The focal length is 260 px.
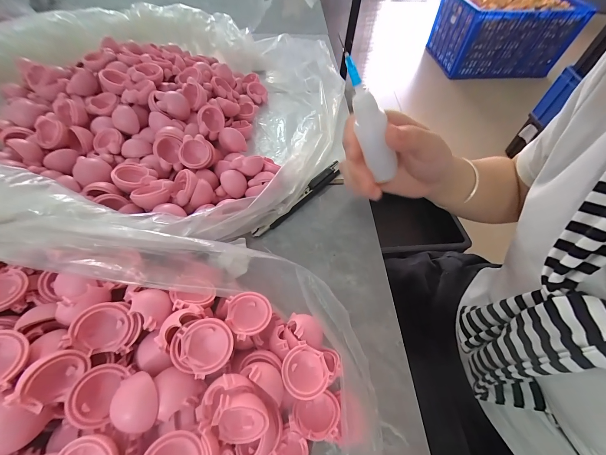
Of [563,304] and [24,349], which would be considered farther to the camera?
[563,304]

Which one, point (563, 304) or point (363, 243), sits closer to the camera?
point (563, 304)

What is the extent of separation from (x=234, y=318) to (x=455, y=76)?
8.799 feet

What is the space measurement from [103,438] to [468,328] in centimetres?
31.0

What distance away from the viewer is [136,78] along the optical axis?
0.274 metres

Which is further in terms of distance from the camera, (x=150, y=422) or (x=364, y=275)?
(x=364, y=275)

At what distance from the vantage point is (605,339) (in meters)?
0.154

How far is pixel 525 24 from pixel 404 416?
8.850 feet

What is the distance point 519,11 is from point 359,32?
51.91 inches

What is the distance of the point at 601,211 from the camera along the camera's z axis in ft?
0.570

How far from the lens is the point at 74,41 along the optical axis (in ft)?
1.165

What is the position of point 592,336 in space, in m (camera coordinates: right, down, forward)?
(0.179, 0.067, 0.159)

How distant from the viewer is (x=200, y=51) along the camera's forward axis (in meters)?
0.437

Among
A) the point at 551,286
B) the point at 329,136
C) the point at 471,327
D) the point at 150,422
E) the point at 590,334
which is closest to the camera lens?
the point at 150,422

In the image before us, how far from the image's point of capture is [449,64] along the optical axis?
2.123m

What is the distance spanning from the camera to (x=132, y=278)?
0.171m

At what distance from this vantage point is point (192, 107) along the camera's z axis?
0.285m

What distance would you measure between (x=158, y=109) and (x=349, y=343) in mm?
278

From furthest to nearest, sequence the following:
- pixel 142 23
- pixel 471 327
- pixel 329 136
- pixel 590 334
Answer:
pixel 142 23
pixel 329 136
pixel 471 327
pixel 590 334

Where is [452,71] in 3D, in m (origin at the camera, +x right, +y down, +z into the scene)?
(1.220, -1.266, 2.095)

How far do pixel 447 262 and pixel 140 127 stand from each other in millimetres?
444

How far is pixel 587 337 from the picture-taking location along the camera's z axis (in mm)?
161

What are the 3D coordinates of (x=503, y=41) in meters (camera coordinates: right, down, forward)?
(1.462, -1.351, 1.875)
